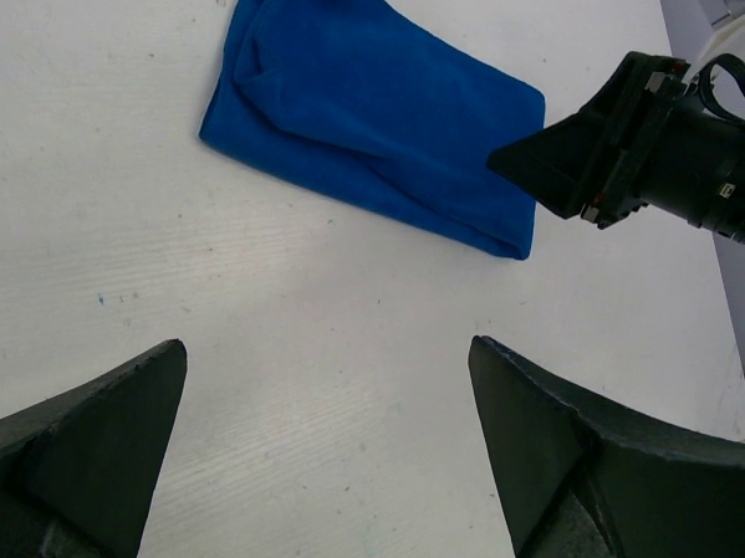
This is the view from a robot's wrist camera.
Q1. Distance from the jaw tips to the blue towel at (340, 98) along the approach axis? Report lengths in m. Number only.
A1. 0.255

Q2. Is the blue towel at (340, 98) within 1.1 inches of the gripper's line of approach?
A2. no

